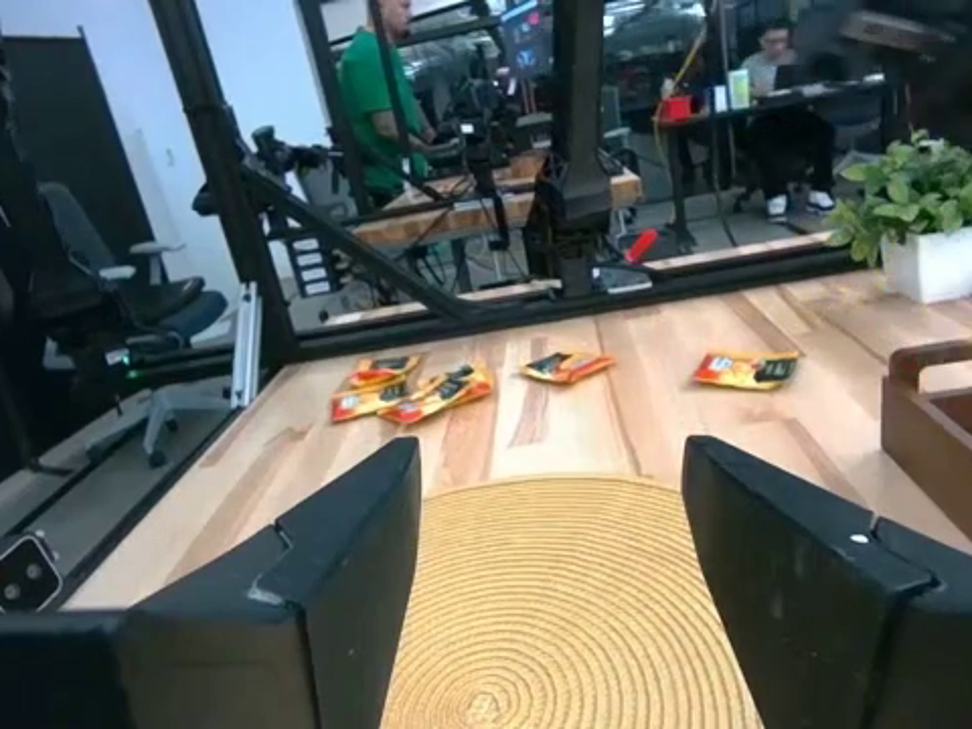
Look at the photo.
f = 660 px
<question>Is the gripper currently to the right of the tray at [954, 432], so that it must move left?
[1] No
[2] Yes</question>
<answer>[1] No</answer>
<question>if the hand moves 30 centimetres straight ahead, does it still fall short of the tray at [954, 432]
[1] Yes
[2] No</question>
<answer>[2] No</answer>
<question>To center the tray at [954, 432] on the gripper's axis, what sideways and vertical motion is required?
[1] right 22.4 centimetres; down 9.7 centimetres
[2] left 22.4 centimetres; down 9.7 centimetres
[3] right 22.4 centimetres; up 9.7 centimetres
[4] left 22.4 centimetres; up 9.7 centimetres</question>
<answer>[1] right 22.4 centimetres; down 9.7 centimetres</answer>
